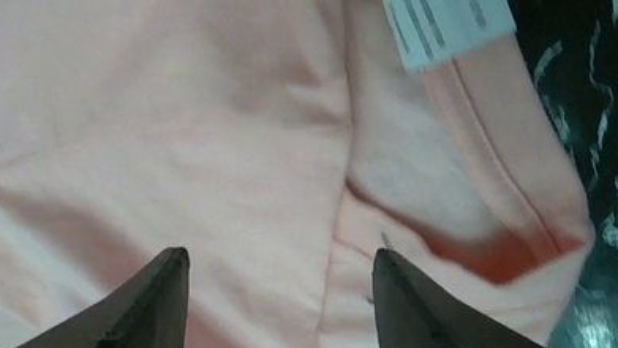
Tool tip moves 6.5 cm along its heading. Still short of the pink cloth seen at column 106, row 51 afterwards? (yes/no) yes
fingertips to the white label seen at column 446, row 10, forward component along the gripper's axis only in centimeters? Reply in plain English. Projected onto the approach axis, the distance from the fingertips to the white label seen at column 446, row 10 comes to 6.6 cm.
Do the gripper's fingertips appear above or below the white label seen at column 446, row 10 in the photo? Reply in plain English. In the photo, the gripper's fingertips are below the white label seen at column 446, row 10.
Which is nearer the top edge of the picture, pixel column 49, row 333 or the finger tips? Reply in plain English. The finger tips are closer to the top edge than pixel column 49, row 333.
